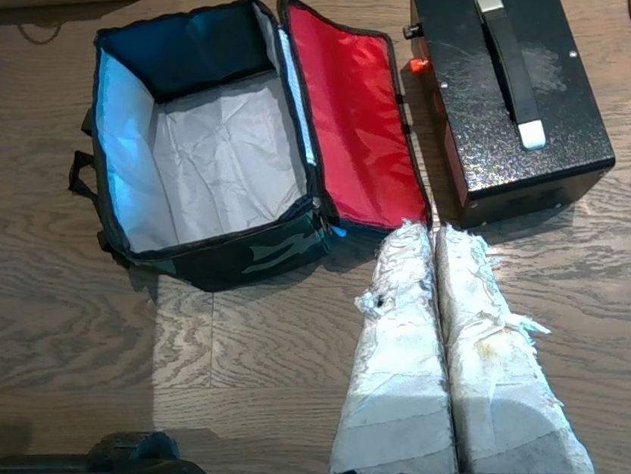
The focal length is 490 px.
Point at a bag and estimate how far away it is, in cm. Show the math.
Position in the image: (251, 158)
Edges: (69, 181), (401, 103)
Apparent size = √((401 − 69)² + (181 − 103)²) = 341 px
Actual size ≈ 47.0 cm
Depth = focal length × actual size / apparent size = 490 × 47.0 / 341 = 67.5 cm
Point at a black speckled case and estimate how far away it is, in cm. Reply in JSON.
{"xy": [513, 180], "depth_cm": 49.4}
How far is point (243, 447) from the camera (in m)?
0.592
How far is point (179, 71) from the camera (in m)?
0.622
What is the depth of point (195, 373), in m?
0.612
